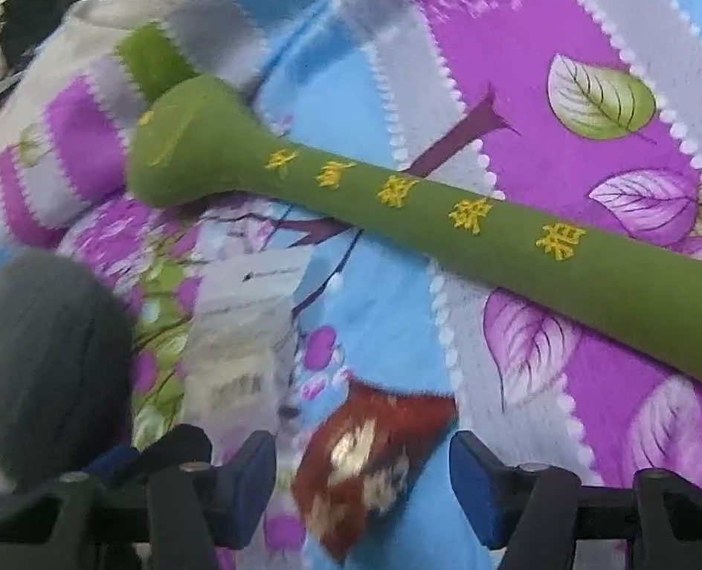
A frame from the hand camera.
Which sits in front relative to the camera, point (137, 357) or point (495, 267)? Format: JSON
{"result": "point (495, 267)"}
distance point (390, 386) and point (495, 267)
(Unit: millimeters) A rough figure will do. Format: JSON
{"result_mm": 63}
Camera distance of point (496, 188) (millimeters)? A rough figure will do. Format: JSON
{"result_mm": 225}
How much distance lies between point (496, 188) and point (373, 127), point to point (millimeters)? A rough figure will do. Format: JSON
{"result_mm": 87}
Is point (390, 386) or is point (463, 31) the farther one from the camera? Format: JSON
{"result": "point (463, 31)"}
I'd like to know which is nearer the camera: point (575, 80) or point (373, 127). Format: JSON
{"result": "point (575, 80)"}
